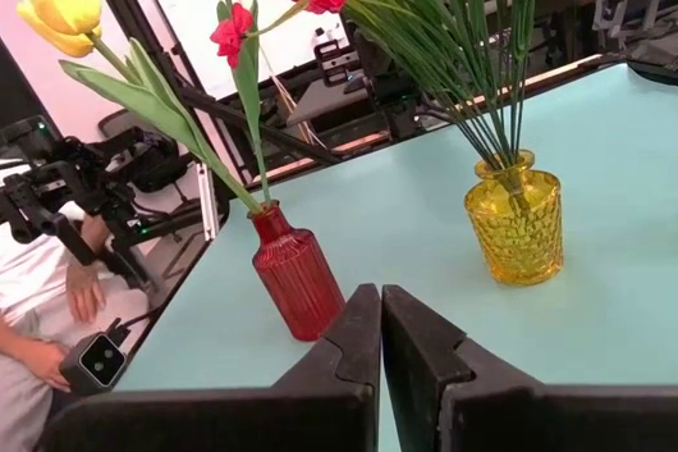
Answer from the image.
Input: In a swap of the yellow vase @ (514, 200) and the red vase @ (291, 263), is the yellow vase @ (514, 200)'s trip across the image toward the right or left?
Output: Left
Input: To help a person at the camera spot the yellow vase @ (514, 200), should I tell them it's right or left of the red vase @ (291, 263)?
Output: Right
